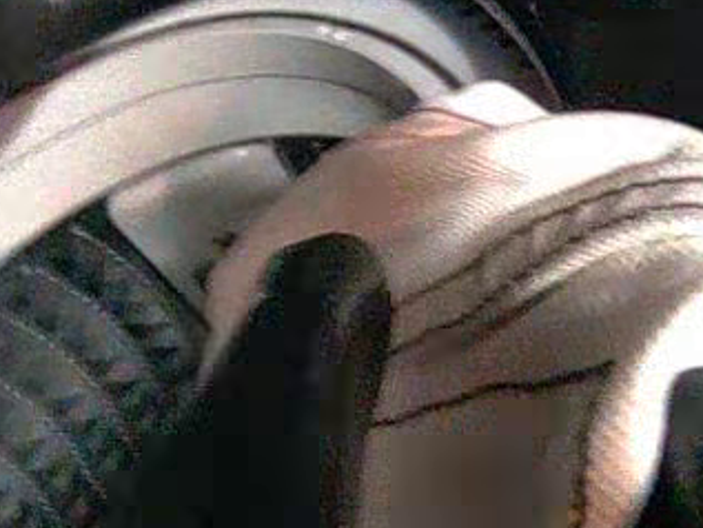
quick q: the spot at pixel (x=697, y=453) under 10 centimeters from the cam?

Yes

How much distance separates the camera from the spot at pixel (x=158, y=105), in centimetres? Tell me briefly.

37.9 centimeters from the camera.

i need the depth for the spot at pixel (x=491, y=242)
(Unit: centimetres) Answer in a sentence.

I'd say 9.5 centimeters.

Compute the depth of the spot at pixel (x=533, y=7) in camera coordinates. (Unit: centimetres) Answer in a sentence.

The spot at pixel (x=533, y=7) sits about 33.6 centimeters away.

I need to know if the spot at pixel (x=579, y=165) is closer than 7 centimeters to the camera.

No

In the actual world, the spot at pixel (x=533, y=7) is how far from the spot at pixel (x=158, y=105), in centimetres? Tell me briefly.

roughly 15.9 centimeters

